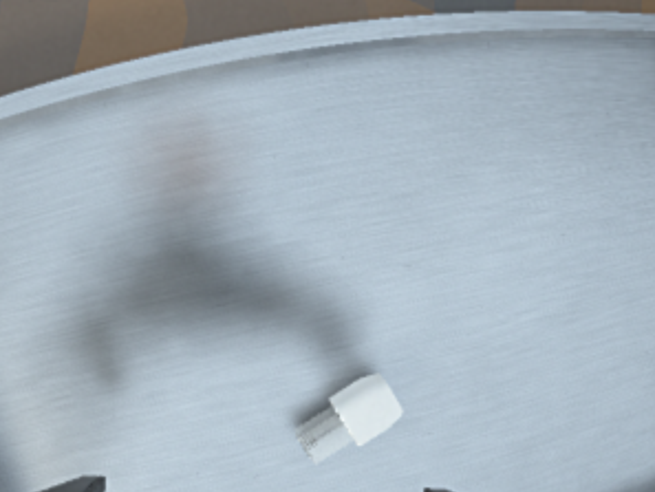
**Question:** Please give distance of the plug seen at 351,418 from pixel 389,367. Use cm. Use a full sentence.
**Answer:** Taking depth into account, the plug seen at 351,418 and pixel 389,367 are 2.4 cm apart.

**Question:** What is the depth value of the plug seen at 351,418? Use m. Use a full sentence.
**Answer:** The plug seen at 351,418 has a depth from the camera of 0.184 m.

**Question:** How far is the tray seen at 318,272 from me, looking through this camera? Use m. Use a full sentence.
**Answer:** The range from the camera to the tray seen at 318,272 is 0.189 m.

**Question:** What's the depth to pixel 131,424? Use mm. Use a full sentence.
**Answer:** The estimated depth of pixel 131,424 from the camera is 181 mm.

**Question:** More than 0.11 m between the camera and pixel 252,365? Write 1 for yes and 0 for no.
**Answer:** 1

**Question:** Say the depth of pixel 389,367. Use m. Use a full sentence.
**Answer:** The depth of pixel 389,367 is 0.198 m.

